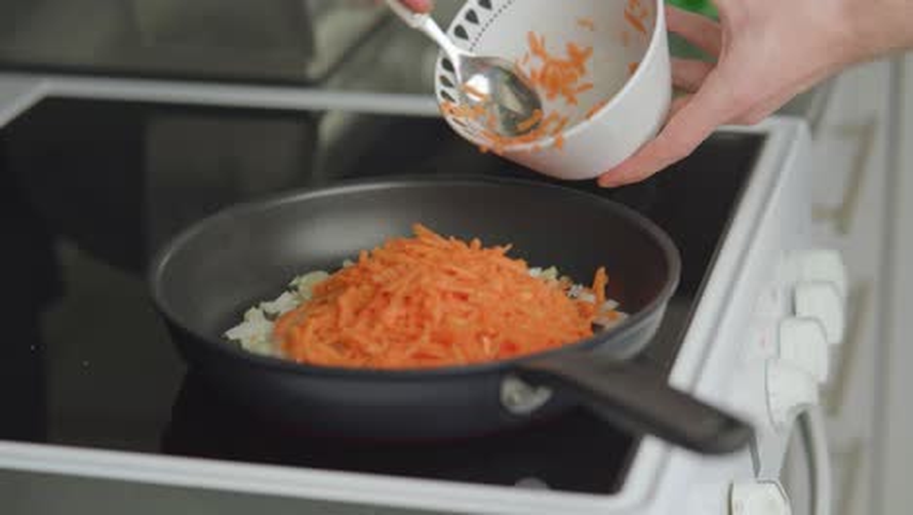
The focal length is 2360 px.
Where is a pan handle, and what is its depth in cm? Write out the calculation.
Position in the image: (638, 400)
Opposite edges: (519, 363), (750, 441)
Span in the image = √((750 − 519)² + (441 − 363)²) = 244 px
Actual span ≈ 11.2 cm
Depth = focal length × actual span ÷ span in the image = 2360 × 11.2 ÷ 244 = 108.3 cm
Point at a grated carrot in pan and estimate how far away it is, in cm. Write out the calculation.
Position in the image: (434, 307)
Opposite edges: (277, 322), (601, 299)
Span in the image = √((601 − 277)² + (322 − 299)²) = 325 px
Actual span ≈ 17.0 cm
Depth = focal length × actual span ÷ span in the image = 2360 × 17.0 ÷ 325 = 123.4 cm
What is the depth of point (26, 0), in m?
1.777
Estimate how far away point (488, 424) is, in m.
1.190
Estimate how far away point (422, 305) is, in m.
1.227
